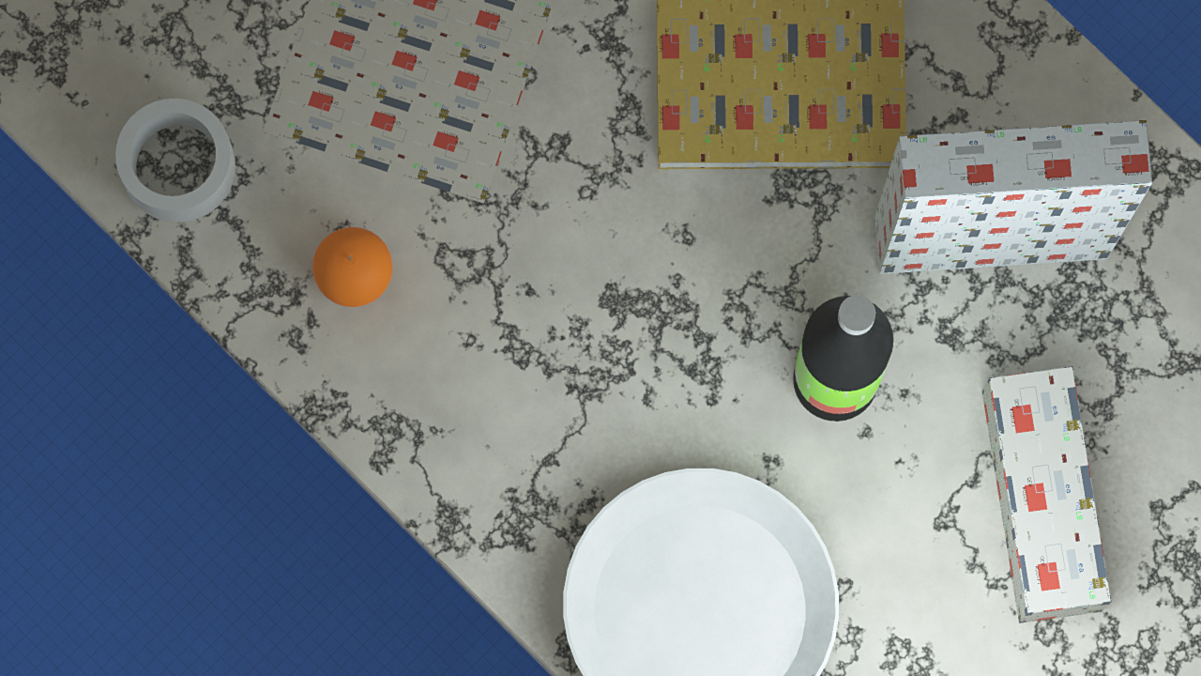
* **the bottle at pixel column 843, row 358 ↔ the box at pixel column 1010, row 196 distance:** 0.2 m
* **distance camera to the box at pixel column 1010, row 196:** 3.4 m
